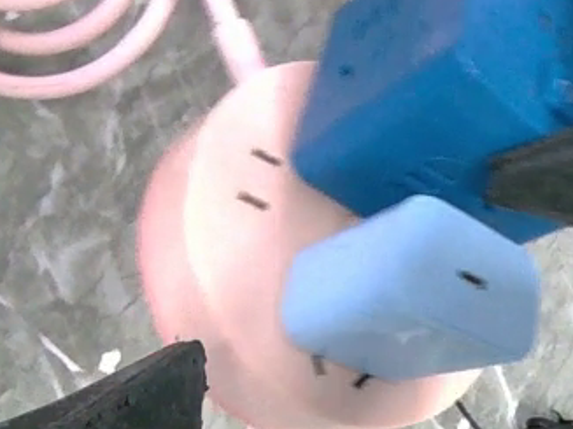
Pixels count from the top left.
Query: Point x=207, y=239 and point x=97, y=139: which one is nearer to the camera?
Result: In this photo, of point x=207, y=239 and point x=97, y=139, the one closer to the camera is point x=207, y=239.
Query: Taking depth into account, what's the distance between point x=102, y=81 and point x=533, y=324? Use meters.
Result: As the crow flies, point x=102, y=81 to point x=533, y=324 is 0.186 meters.
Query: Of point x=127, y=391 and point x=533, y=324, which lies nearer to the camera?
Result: Of point x=533, y=324 and point x=127, y=391, the one nearer the lens is point x=127, y=391.
